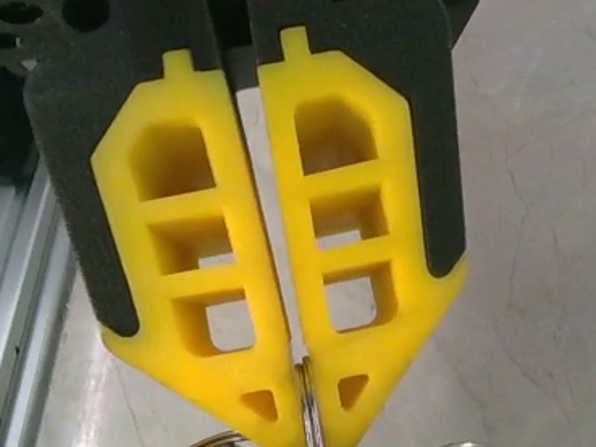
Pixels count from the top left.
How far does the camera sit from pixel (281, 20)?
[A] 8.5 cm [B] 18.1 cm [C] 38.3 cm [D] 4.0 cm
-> A
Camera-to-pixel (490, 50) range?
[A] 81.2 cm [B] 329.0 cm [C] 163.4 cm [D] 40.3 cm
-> D
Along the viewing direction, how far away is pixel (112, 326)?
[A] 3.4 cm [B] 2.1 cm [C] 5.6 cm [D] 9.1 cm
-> D
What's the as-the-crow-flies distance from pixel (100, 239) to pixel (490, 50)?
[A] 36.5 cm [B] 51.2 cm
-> A
